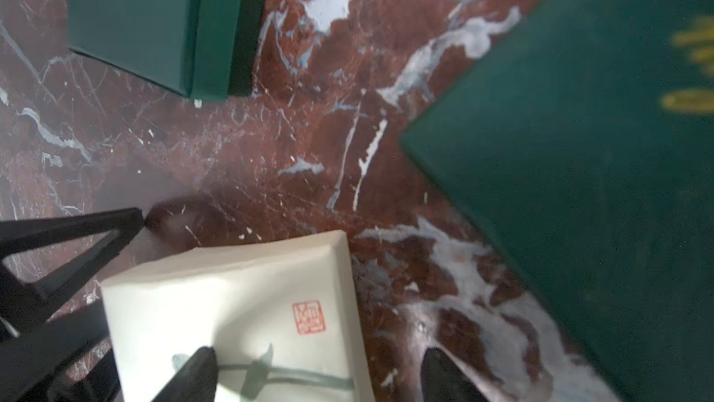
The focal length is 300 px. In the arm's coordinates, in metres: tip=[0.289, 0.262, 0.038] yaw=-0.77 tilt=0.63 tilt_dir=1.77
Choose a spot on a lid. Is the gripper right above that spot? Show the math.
Lid: at (250, 303)
Where the gripper would land: (318, 360)
Error right in the image ≈ -0.017 m
Error up in the image ≈ 0.018 m
Image right, in the arm's axes = (cos(yaw), sin(yaw)) = (cos(-0.77), sin(-0.77)) = (0.718, -0.696)
Image up, in the arm's axes = (-sin(yaw), cos(yaw)) = (0.696, 0.718)
Move = error right × image right + error up × image up = -0.017 × (0.718, -0.696) + 0.018 × (0.696, 0.718) = (0.000, 0.025) m
Target = tip + move = (0.289, 0.262) + (0.000, 0.025) = (0.289, 0.287) m
Length of the move = √(0.000² + 0.025²) = 0.025 m
Lined up (within 0.02 m)? 0.025 ≥ 0.02, so no
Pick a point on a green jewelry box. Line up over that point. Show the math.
Green jewelry box: at (137, 4)
Where the gripper would land: (318, 360)
Error right in the image ≈ -0.070 m
Error up in the image ≈ 0.109 m
Image right, in the arm's axes = (cos(yaw), sin(yaw)) = (cos(-0.77), sin(-0.77)) = (0.718, -0.696)
Image up, in the arm's axes = (-sin(yaw), cos(yaw)) = (0.696, 0.718)
Move = error right × image right + error up × image up = -0.070 × (0.718, -0.696) + 0.109 × (0.696, 0.718) = (0.026, 0.127) m
Target = tip + move = (0.289, 0.262) + (0.026, 0.127) = (0.315, 0.389) m
Length of the move = √(0.026² + 0.127²) = 0.130 m
Lined up before the move (within 0.02 m)? 0.130 ≥ 0.02, so no
